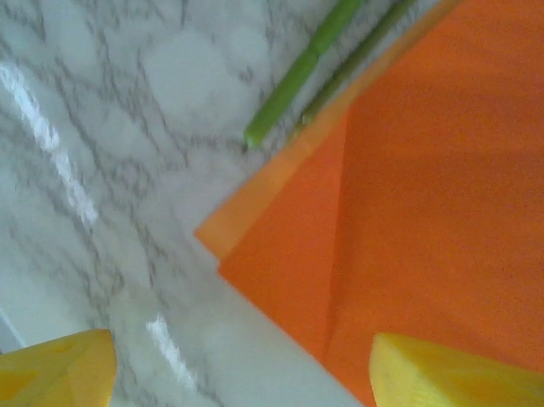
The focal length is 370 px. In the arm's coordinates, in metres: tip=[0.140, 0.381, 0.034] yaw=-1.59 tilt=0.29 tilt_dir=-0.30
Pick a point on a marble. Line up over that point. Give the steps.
Marble: at (99, 97)
Going straight down, the gripper lands at: (237, 311)
Offset right in the picture ≈ -0.037 m
Offset up in the picture ≈ 0.063 m
Picture right, in the arm's axes = (cos(yaw), sin(yaw)) = (cos(-1.59), sin(-1.59)) = (-0.019, -1.000)
Picture up, in the arm's axes = (-sin(yaw), cos(yaw)) = (1.000, -0.019)
Move = offset right × picture right + offset up × picture up = -0.037 × (-0.019, -1.000) + 0.063 × (1.000, -0.019) = (0.064, 0.036) m
New position = tip + move = (0.140, 0.381) + (0.064, 0.036) = (0.204, 0.417) m
Length of the move = √(0.064² + 0.036²) = 0.073 m
Lined up to begin with (within 0.02 m)? 0.073 ≥ 0.02, so no
